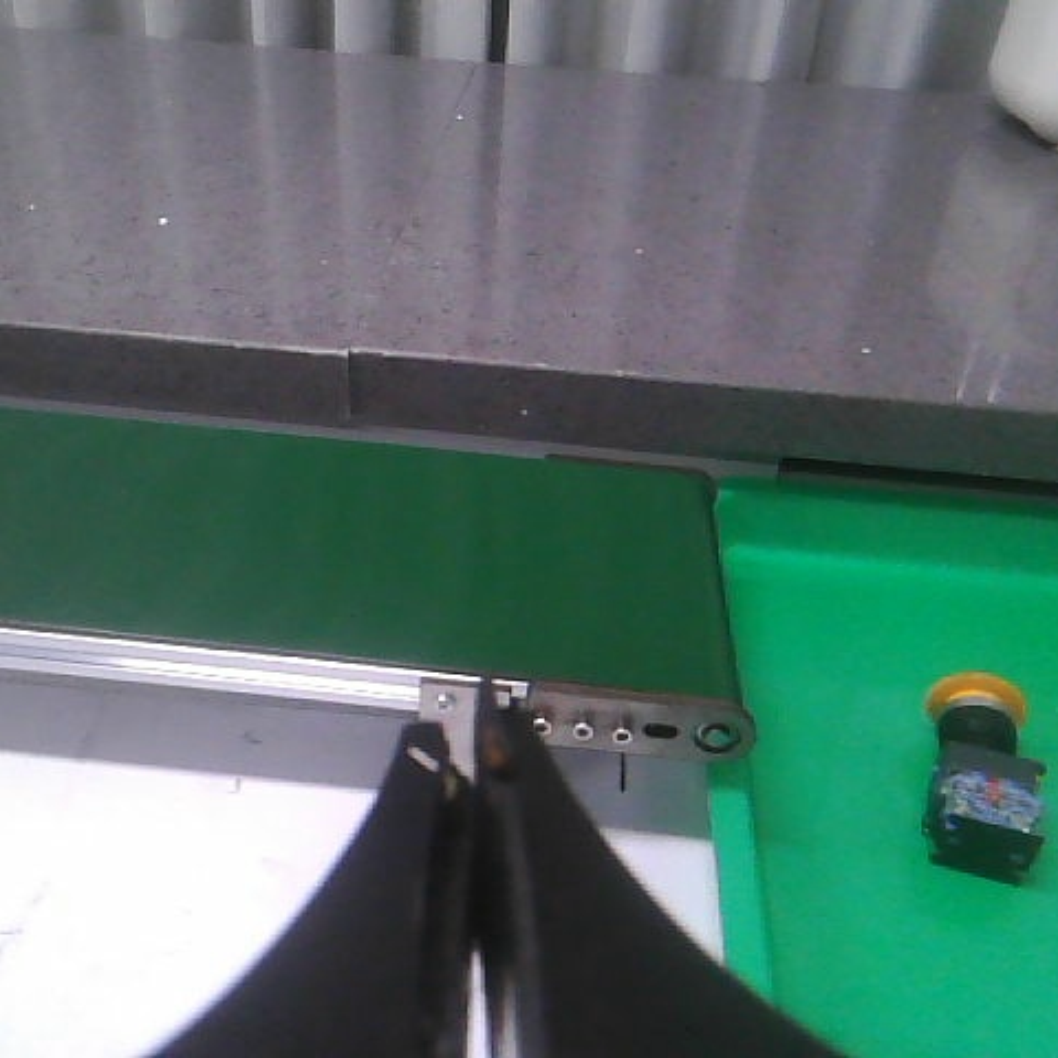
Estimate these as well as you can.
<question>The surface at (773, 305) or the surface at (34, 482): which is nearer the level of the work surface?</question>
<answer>the surface at (34, 482)</answer>
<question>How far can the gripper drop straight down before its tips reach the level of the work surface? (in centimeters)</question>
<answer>about 25.1 centimeters</answer>
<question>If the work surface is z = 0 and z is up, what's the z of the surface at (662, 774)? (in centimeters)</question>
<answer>about 0.0 centimeters</answer>
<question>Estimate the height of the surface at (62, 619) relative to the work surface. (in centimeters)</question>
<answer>about 7.1 centimeters</answer>
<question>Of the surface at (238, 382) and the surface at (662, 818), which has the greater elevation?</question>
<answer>the surface at (238, 382)</answer>
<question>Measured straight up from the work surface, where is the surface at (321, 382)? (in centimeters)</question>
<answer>about 7.8 centimeters</answer>
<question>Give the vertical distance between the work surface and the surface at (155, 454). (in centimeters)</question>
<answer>about 7.3 centimeters</answer>
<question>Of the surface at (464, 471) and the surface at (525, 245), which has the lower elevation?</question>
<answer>the surface at (464, 471)</answer>
